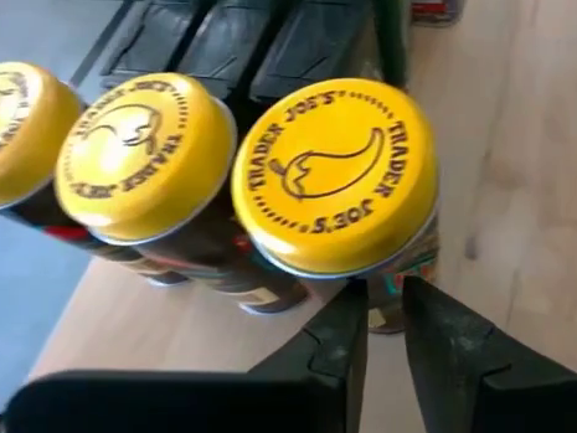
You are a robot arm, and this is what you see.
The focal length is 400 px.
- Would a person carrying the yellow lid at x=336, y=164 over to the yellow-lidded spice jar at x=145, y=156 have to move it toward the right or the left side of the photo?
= left
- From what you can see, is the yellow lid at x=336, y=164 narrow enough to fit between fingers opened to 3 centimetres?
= No.
